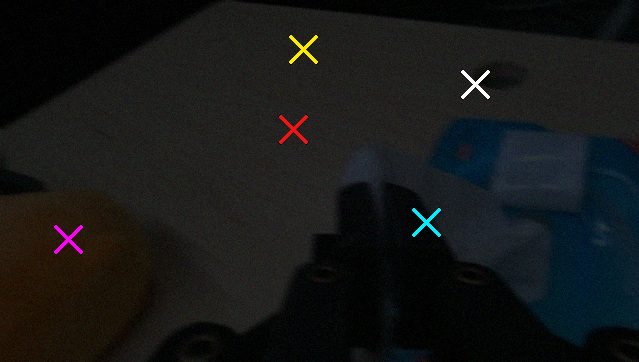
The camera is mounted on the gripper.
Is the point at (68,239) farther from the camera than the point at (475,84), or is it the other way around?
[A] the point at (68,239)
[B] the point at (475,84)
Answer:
[B]
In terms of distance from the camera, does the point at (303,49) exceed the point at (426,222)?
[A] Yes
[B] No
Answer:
[A]
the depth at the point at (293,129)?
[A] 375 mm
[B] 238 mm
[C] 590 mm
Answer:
[A]
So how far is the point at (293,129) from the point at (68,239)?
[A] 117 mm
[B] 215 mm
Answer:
[B]
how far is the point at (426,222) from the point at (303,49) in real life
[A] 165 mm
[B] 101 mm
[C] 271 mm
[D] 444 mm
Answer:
[D]
